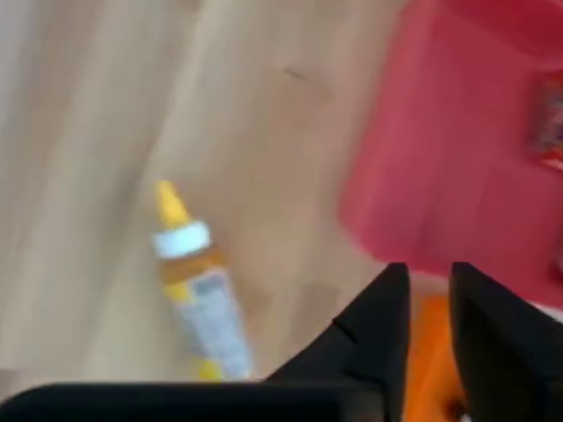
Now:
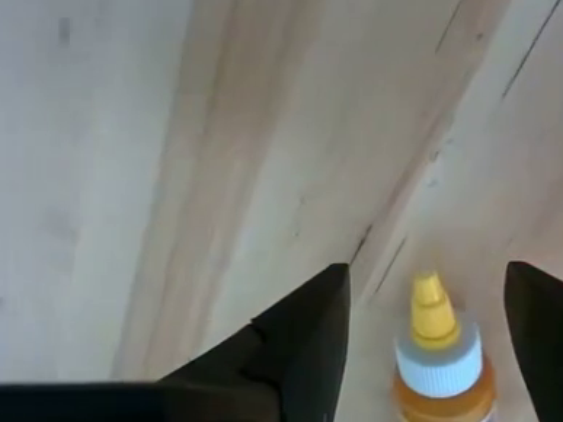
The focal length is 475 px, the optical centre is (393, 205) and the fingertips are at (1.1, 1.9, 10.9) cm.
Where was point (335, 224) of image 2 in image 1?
[114, 147]
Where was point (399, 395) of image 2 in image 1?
[157, 266]
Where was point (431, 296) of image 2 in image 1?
[168, 195]
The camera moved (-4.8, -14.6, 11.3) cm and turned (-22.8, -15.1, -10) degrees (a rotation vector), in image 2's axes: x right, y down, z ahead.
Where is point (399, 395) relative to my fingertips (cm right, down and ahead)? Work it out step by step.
In image 1: (157, 266)
Lens distortion: small
Corrected for the turn = (157, 266) rotated by (22.8, 15.1, 10) degrees = (302, 46)
Shift in y = 46 - 395 = -349 px
Pixels from centre = 46 - 205 = -159 px
Depth = (focal length * move down - pixels from centre * move ahead) / shift = (475 * (-14.6) - (-159) * 11.3) / (-349) = (-6935 - (-1796.7)) / (-349) = -5138.3 / (-349) = 14.7 cm
Right of the camera = (x - centre x) * depth / focal length = (399 - 393) * 14.7 / 475 = 0.2 cm
Down from the camera = (y - centre y) * depth / focal length = (395 - 205) * 14.7 / 475 = 5.9 cm
Offset = (right, down, depth) - fingertips = (0.2, 5.9, 14.7) - (1.1, 1.9, 10.9) = (-0.9, 4.0, 3.8) cm
Is that point where the fingertips would close? no
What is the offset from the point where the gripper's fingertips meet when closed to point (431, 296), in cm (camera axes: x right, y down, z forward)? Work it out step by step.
In image 1: (168, 195)
Lens distortion: small
Corrected for the turn = (168, 195) rotated by (22.8, 15.1, 10) degrees = (315, -27)
Shift in y = -27 - 296 = -323 px
Pixels from centre = -27 - 205 = -232 px
Depth = (focal length * move down - pixels from centre * move ahead) / shift = (475 * (-14.6) - (-232) * 11.3) / (-323) = (-6935 - (-2621.6)) / (-323) = -4313.4 / (-323) = 13.4 cm
Right of the camera = (x - centre x) * depth / focal length = (431 - 393) * 13.4 / 475 = 1.1 cm
Down from the camera = (y - centre y) * depth / focal length = (296 - 205) * 13.4 / 475 = 2.6 cm
Offset = (right, down, depth) - fingertips = (1.1, 2.6, 13.4) - (1.1, 1.9, 10.9) = (0.0, 0.7, 2.5) cm
Is that point where the fingertips would close? no
